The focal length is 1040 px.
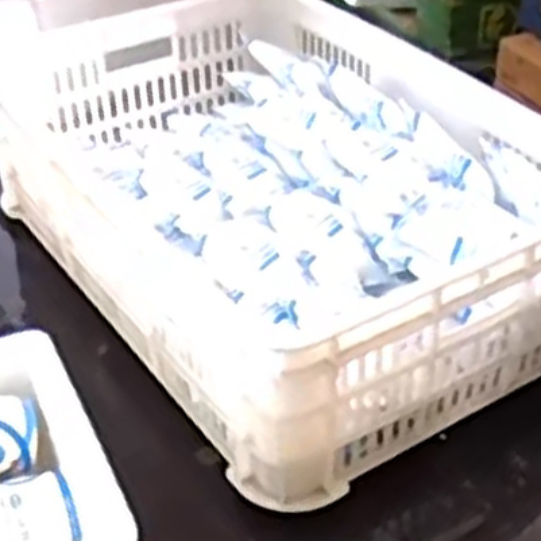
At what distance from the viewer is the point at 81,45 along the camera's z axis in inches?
46.70

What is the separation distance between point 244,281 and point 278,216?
0.092 m

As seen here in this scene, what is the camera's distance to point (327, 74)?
1.146 metres

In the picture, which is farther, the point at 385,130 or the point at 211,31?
the point at 211,31

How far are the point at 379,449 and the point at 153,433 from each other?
0.233 metres

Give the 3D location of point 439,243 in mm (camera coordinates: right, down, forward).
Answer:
(149, -24, 919)

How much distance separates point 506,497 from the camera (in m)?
0.854

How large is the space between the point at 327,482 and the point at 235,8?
0.610m

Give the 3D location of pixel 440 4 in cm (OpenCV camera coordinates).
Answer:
(25.4, -39.7, 152.9)

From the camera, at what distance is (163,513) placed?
0.963 meters

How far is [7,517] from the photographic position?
704mm

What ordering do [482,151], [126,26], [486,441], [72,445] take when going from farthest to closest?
[126,26] > [482,151] > [486,441] > [72,445]

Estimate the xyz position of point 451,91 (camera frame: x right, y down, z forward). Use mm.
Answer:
(183, -181, 1042)

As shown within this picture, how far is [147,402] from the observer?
991 millimetres

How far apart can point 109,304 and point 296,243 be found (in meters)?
0.186

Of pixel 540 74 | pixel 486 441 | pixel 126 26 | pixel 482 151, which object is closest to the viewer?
pixel 486 441

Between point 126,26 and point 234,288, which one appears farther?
point 126,26

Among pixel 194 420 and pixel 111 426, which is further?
pixel 111 426

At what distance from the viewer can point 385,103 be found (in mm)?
1076

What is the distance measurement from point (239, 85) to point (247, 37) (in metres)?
0.059

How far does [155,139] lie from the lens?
122.3cm

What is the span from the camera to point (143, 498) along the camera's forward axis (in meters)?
0.973

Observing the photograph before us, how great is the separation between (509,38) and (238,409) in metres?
0.832
